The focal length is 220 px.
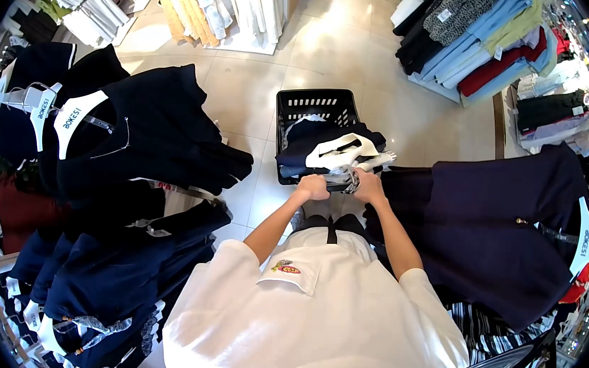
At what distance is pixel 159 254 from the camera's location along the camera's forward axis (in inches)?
21.13

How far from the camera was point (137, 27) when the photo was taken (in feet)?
4.707

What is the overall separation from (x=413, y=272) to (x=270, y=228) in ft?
1.040

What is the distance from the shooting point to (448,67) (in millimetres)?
1117

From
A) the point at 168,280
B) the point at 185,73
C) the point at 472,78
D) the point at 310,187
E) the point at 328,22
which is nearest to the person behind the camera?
the point at 185,73

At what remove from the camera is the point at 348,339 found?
188mm

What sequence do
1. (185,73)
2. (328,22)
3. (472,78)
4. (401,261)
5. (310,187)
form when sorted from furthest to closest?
(328,22)
(472,78)
(310,187)
(401,261)
(185,73)

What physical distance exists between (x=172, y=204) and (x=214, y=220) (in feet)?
1.548

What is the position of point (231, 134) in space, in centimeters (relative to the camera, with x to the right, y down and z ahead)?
(-43.0, -33.3, 141.3)

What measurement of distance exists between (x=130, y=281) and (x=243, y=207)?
3.294 feet

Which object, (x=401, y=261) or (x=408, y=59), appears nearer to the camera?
(x=401, y=261)

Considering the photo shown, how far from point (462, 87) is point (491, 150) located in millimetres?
800

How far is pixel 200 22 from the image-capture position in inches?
42.71

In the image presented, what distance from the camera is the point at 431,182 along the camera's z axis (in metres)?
0.696

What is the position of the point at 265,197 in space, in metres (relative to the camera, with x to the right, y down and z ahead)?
(-0.185, 0.088, 1.367)

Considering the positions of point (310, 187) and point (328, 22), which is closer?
point (310, 187)

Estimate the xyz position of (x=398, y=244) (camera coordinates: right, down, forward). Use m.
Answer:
(0.231, 0.135, 0.434)

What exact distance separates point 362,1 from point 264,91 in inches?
51.38

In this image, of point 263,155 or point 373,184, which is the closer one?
point 373,184

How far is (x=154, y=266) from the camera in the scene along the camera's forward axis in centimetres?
54.1

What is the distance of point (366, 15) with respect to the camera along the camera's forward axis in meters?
1.427

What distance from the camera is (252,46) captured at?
1.389 metres

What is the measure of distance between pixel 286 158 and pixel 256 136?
740 mm
